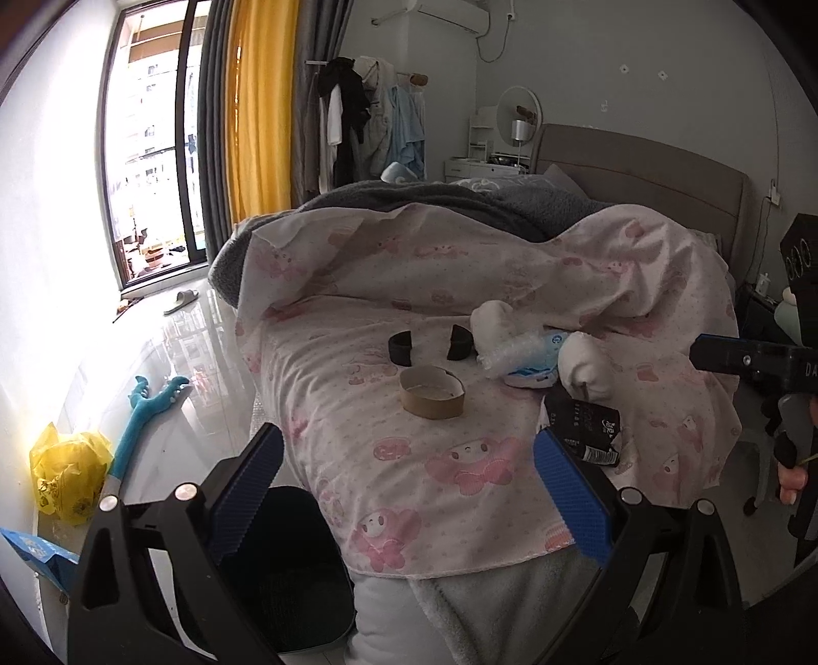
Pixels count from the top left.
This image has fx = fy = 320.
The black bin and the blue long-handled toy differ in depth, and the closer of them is the black bin.
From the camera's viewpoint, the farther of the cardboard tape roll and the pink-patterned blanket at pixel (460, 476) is the cardboard tape roll.
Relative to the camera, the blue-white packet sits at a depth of 276 mm.
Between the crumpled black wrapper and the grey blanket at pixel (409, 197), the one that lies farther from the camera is the grey blanket.
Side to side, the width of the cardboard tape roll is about 52 mm.
